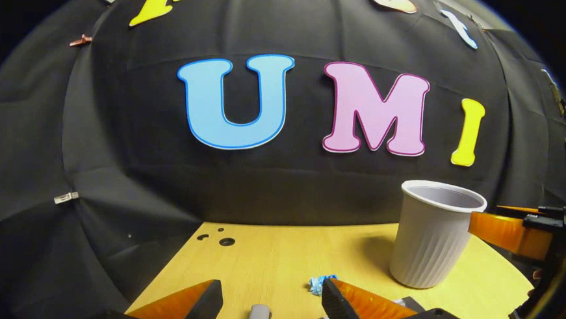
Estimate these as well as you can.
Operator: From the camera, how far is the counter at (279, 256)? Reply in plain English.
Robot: Depth: 0.540 m.
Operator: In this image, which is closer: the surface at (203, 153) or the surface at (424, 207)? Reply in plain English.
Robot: the surface at (424, 207)
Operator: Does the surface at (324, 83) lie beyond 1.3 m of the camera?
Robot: no
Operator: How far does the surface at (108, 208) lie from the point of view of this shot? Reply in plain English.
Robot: Roughly 0.547 m.
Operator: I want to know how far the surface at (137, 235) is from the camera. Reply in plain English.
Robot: Close to 0.623 m.
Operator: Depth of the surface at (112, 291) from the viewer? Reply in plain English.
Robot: About 0.435 m.
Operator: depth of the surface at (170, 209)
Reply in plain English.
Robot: 0.672 m.
